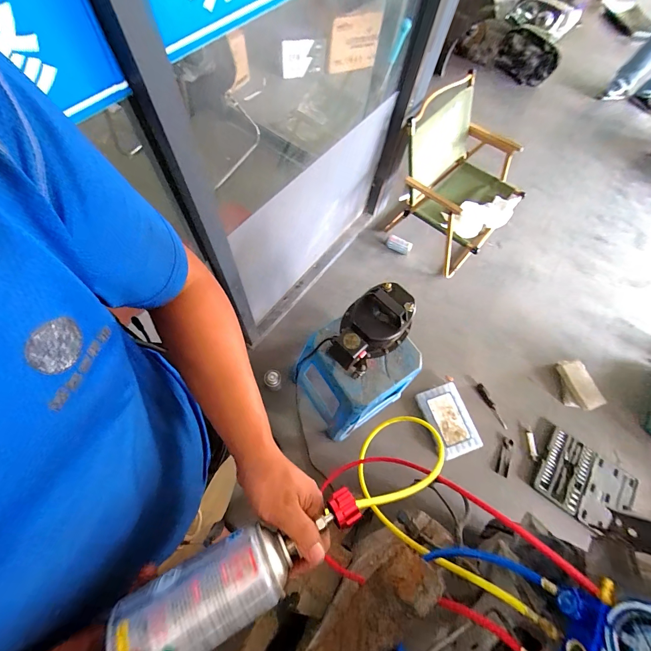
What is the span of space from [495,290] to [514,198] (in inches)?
18.14

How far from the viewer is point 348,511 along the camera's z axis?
29.9 cm

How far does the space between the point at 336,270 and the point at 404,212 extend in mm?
434

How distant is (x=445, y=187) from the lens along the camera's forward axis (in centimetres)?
153.3

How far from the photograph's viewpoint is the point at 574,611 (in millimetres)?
353

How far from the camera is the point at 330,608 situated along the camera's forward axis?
65.7 cm

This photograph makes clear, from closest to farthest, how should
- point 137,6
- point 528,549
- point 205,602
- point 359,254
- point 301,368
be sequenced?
point 205,602 → point 137,6 → point 528,549 → point 301,368 → point 359,254

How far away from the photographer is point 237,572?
250 millimetres

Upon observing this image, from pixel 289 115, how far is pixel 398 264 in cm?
92.5

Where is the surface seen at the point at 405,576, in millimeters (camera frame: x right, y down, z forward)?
(116, 363, 452)

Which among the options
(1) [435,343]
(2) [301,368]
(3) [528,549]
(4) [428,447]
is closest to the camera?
(3) [528,549]

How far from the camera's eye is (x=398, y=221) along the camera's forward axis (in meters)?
1.58

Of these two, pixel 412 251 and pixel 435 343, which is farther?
pixel 412 251

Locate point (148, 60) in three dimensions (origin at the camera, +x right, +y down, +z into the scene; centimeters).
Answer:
(-21.2, -31.8, 37.1)

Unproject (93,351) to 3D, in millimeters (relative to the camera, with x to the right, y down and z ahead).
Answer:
(-151, 17, 203)

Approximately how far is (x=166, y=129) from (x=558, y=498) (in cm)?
174.9

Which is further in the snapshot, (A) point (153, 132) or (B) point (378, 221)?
(B) point (378, 221)

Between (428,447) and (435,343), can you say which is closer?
(428,447)

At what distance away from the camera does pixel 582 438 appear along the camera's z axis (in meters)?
1.38

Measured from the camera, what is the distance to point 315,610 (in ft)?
2.17

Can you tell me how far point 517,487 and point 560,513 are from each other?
17.2 cm

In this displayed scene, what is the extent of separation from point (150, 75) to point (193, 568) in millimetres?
536

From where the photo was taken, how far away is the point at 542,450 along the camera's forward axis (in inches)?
53.17
